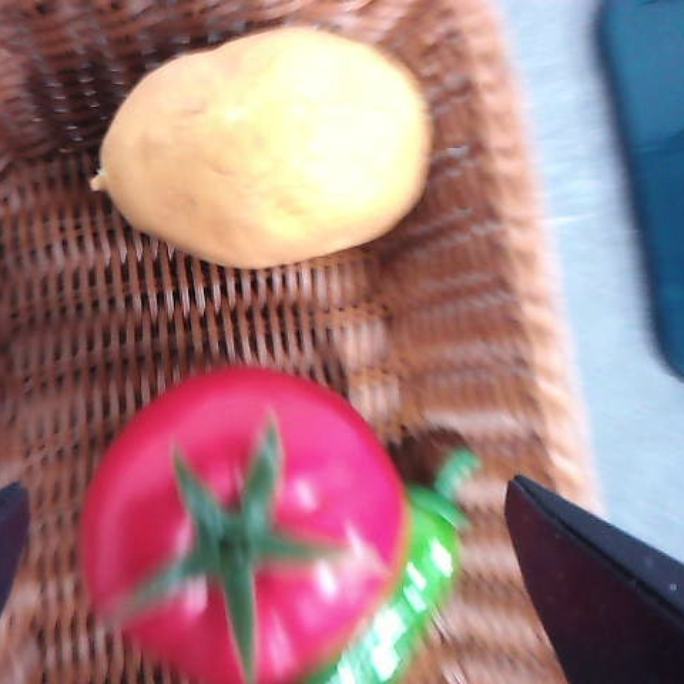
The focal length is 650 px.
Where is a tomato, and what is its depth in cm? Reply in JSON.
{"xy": [245, 516], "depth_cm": 14.2}
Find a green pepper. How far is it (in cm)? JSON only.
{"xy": [378, 656], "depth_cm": 18.8}
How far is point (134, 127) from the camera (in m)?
0.166
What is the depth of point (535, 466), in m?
0.180
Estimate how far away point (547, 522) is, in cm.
10.5
